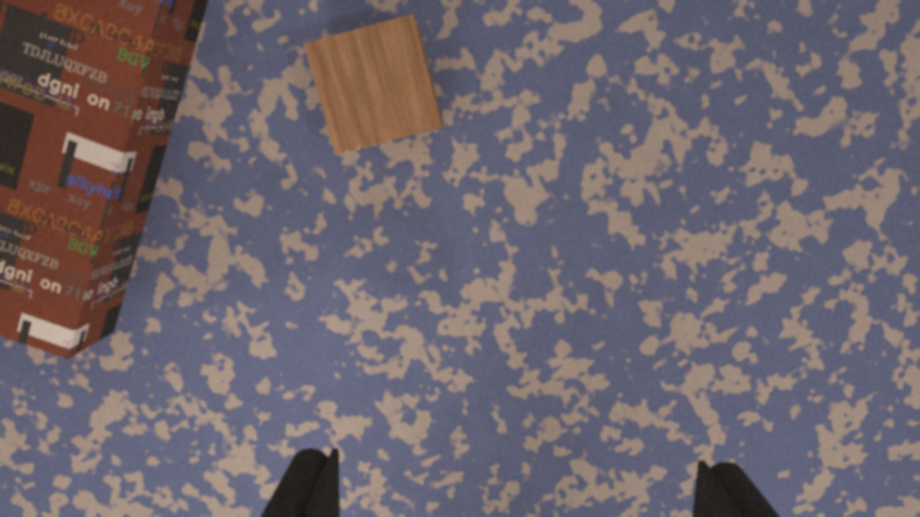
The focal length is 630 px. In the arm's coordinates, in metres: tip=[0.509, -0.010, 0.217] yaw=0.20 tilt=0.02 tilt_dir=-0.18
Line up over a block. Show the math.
Block: at (374, 84)
Spot straight below the gripper: (486, 310)
Error right in the picture ≈ -0.041 m
Error up in the picture ≈ 0.087 m
Picture right, in the arm's axes = (cos(yaw), sin(yaw)) = (cos(0.20), sin(0.20)) = (0.980, 0.199)
Picture up, in the arm's axes = (-sin(yaw), cos(yaw)) = (-0.199, 0.980)
Move = error right · picture right + error up · picture up = -0.041 · (0.980, 0.199) + 0.087 · (-0.199, 0.980) = (-0.057, 0.077) m
New position = tip + move = (0.509, -0.010) + (-0.057, 0.077) = (0.452, 0.067) m
Length of the move = √((-0.057)² + 0.077²) = 0.096 m
Lined up before moving (within 0.02 m)? 0.096 ≥ 0.02, so no
